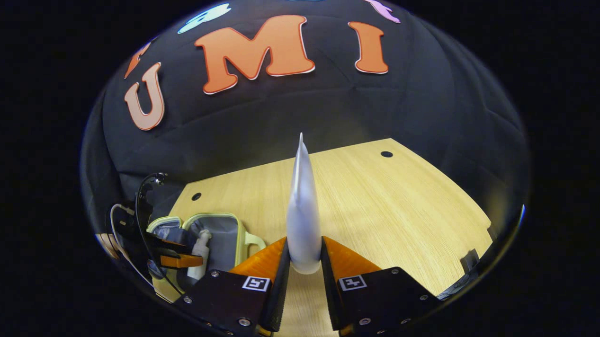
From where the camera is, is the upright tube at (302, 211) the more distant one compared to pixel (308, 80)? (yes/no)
no
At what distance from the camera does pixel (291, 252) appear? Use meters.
0.112m
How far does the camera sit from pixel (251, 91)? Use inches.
16.0in
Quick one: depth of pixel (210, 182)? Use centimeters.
60.7cm
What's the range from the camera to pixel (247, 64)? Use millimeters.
330mm
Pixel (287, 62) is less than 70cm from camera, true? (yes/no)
yes
